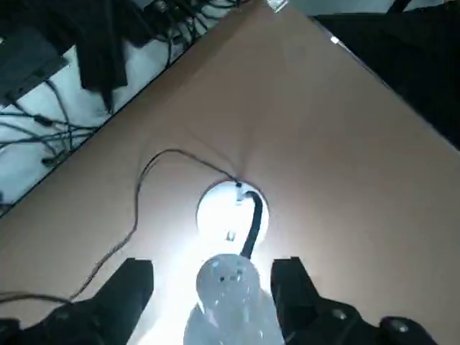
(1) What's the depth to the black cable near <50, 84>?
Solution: 21.9 inches
